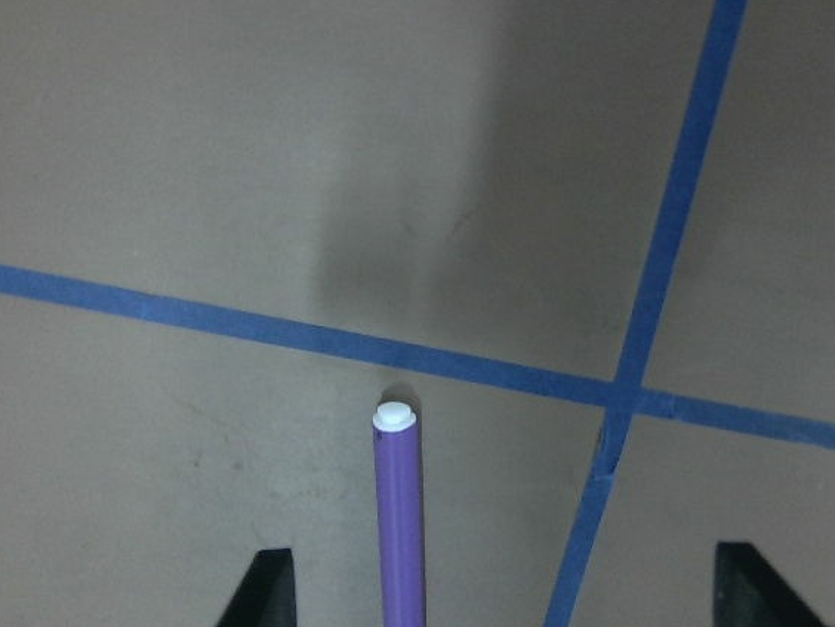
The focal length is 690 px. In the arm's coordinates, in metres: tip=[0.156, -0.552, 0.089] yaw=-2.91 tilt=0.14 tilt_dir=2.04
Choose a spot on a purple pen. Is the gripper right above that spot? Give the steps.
Purple pen: at (394, 421)
Spot straight below the gripper: (473, 411)
Error right in the picture ≈ -0.028 m
Error up in the picture ≈ 0.002 m
Picture right, in the arm's axes = (cos(yaw), sin(yaw)) = (cos(-2.91), sin(-2.91)) = (-0.973, -0.230)
Picture up, in the arm's axes = (-sin(yaw), cos(yaw)) = (0.230, -0.973)
Move = error right × picture right + error up × picture up = -0.028 × (-0.973, -0.230) + 0.002 × (0.230, -0.973) = (0.028, 0.004) m
New position = tip + move = (0.156, -0.552) + (0.028, 0.004) = (0.184, -0.548) m
Length of the move = √(0.028² + 0.004²) = 0.028 m
Lined up (within 0.02 m)? 0.028 ≥ 0.02, so no
